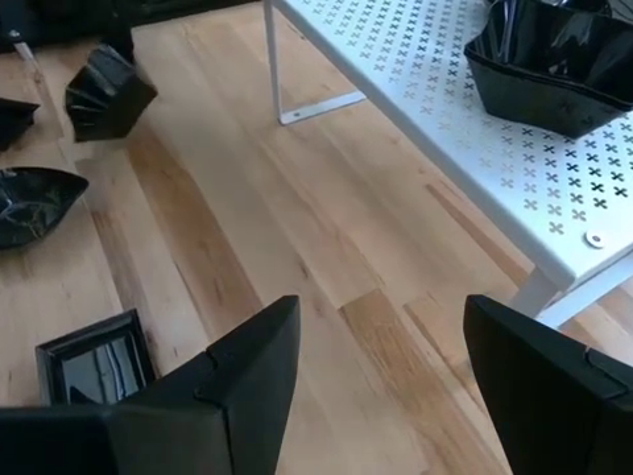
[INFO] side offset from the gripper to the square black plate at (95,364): left by 174 millimetres
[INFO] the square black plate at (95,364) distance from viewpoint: 274 millimetres
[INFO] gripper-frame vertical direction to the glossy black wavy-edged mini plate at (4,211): down
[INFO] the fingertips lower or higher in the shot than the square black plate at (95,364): higher
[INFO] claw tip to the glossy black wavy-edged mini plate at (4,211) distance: 364 millimetres
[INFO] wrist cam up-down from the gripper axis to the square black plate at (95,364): down by 118 millimetres
